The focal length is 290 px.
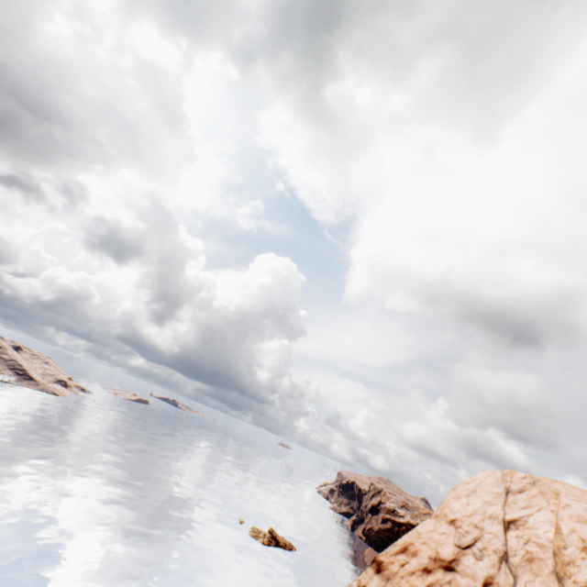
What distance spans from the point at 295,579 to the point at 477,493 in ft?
115

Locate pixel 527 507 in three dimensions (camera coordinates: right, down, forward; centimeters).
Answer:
(2645, 2417, 3312)

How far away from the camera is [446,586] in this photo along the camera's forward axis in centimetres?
3259

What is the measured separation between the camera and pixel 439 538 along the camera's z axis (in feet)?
123

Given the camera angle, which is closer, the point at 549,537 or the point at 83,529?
the point at 549,537

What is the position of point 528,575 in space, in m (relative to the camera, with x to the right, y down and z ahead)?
(21.75, 26.08, 27.14)

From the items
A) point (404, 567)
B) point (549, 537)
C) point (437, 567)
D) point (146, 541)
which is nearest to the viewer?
point (549, 537)

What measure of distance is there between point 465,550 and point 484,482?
9229 millimetres

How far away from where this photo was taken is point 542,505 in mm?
31906

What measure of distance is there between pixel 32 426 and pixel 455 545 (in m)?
91.0

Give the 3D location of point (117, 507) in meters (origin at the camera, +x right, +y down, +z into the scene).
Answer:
(-30.11, 36.71, 50.31)

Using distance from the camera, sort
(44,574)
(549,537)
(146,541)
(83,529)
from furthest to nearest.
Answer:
1. (146,541)
2. (83,529)
3. (44,574)
4. (549,537)

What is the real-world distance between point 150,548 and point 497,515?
4674 cm

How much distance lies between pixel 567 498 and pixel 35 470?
249 feet

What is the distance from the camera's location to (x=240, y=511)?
7181 centimetres

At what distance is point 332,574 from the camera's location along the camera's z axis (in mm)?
57906

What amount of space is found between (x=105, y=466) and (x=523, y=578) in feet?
247

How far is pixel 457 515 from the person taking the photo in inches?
1513

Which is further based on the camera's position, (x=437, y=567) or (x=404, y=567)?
(x=404, y=567)

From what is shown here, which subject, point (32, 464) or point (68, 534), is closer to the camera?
point (68, 534)

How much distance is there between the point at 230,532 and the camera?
58.3m

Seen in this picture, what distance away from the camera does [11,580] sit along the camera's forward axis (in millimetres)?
28844

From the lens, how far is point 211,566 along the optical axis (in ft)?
146
